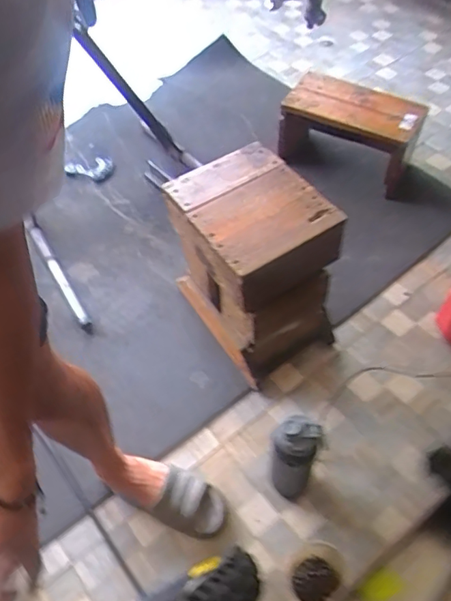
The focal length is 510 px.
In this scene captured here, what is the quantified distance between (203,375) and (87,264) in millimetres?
508

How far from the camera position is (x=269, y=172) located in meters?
1.098

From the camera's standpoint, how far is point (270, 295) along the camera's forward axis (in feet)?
3.869

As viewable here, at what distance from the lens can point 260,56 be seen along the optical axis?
6.979 ft

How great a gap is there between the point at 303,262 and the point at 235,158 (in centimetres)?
27.7

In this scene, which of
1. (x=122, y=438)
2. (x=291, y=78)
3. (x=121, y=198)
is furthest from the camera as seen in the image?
(x=291, y=78)

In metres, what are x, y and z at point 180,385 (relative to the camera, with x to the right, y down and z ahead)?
(-0.115, 0.218, 1.292)

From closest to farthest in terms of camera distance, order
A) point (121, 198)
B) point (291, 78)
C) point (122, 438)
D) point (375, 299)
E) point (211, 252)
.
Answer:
point (211, 252), point (122, 438), point (375, 299), point (121, 198), point (291, 78)

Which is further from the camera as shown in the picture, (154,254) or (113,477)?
(154,254)

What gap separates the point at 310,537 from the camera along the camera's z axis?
103.8cm

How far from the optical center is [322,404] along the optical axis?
122.8cm

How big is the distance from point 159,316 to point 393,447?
27.08 inches

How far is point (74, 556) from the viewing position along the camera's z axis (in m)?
1.060

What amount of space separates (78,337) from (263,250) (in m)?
0.648

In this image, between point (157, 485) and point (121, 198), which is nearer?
point (157, 485)

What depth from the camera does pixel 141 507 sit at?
1.105m

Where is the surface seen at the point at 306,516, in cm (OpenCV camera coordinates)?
(17.1, 45.7, 106.8)

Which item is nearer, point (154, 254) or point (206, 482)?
point (206, 482)

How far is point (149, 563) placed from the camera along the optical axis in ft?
3.409

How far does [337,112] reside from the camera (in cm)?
154.1

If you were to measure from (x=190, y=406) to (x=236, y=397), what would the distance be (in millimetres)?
118

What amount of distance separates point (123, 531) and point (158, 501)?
0.338 feet

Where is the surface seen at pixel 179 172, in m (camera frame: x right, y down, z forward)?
(-0.155, -0.425, 1.700)
